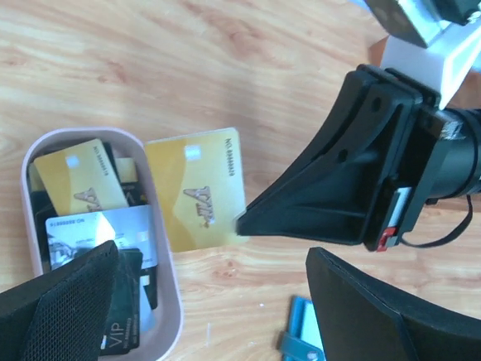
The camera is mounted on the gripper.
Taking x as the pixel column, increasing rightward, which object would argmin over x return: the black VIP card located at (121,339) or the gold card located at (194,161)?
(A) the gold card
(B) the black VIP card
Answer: (B)
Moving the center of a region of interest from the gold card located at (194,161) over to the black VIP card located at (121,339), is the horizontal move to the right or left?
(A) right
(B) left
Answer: (B)
